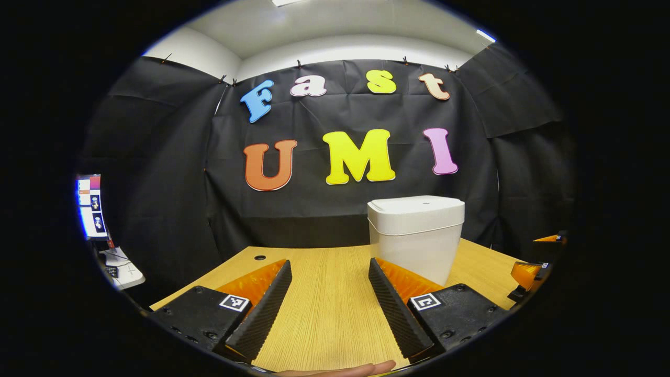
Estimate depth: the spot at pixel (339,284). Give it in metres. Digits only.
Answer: 0.428
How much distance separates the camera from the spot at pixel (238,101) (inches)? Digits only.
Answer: 31.9
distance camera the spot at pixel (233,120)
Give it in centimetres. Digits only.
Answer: 80.0
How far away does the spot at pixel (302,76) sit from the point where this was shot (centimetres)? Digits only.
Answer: 82.0
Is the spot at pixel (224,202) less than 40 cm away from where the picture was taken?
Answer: nope
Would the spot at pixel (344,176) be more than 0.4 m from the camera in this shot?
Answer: yep
